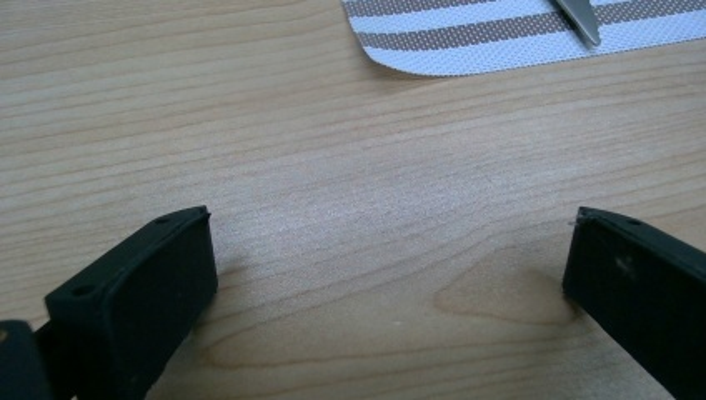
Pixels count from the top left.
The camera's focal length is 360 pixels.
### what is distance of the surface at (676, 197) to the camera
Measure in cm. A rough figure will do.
Estimated at 11 cm.

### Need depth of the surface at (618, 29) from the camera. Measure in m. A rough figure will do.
The camera is 0.14 m from the surface at (618, 29).

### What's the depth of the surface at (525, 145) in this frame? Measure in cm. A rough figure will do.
I'd say 12 cm.

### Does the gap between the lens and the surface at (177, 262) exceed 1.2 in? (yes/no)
Yes

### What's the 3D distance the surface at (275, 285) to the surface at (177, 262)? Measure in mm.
About 31 mm apart.

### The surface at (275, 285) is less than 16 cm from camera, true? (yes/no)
Yes

